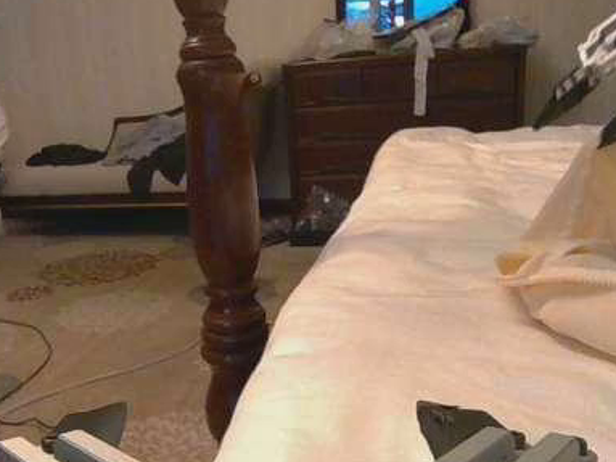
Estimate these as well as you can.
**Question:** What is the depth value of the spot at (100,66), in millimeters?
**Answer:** approximately 4039 millimeters

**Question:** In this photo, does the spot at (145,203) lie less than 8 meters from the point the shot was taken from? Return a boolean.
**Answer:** true

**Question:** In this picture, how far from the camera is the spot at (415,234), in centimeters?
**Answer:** approximately 73.4 centimeters

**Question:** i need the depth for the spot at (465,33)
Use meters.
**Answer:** approximately 3.540 meters

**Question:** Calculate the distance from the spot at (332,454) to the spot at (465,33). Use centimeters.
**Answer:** approximately 353.6 centimeters

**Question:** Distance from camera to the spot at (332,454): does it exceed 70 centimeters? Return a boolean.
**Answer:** false

